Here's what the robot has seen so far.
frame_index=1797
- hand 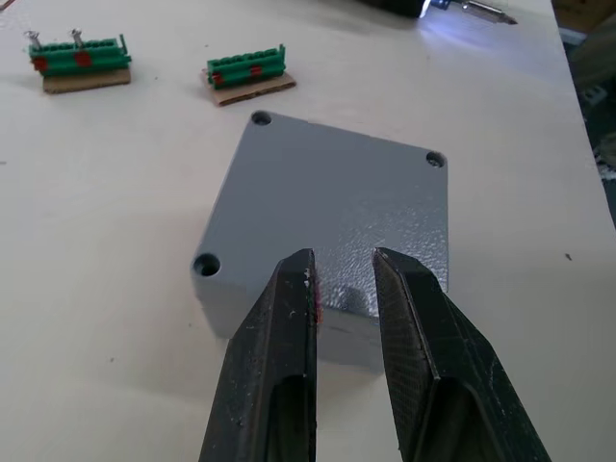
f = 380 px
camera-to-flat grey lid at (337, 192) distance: 0.13 metres
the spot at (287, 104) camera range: 0.23 metres
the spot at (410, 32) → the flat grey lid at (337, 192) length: 0.22 metres
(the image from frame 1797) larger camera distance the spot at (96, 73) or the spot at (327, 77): the spot at (327, 77)
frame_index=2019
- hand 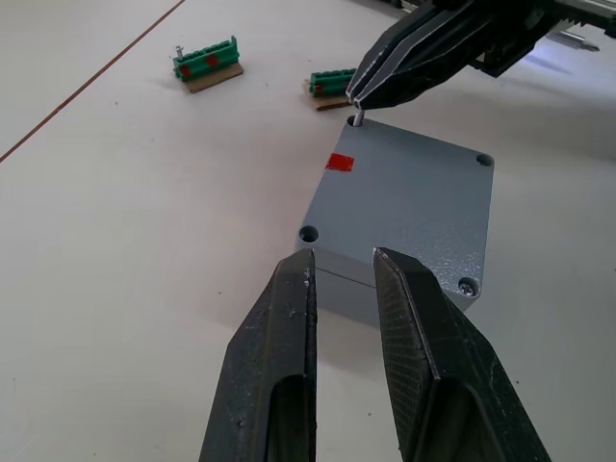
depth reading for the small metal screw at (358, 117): 0.18 metres
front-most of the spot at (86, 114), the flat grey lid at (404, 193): the flat grey lid at (404, 193)
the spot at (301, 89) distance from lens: 0.28 metres
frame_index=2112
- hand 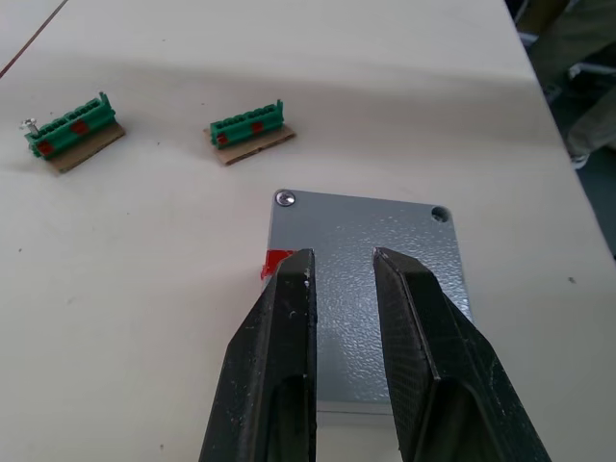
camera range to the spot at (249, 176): 0.23 metres
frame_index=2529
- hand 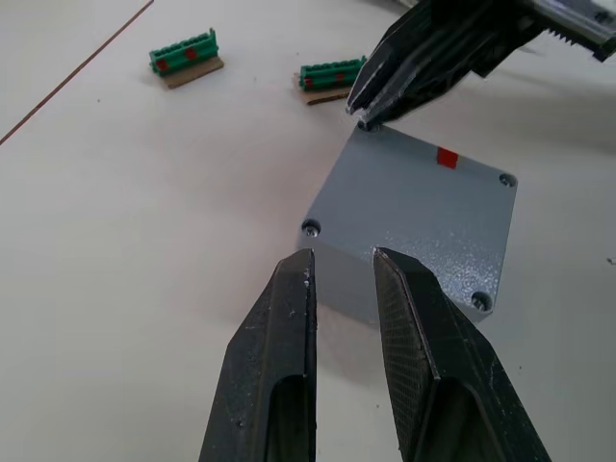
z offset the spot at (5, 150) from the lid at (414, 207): 0.06 metres
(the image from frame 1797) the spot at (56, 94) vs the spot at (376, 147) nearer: the spot at (376, 147)
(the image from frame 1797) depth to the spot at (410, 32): 0.29 metres
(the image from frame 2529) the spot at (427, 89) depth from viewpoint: 0.16 metres
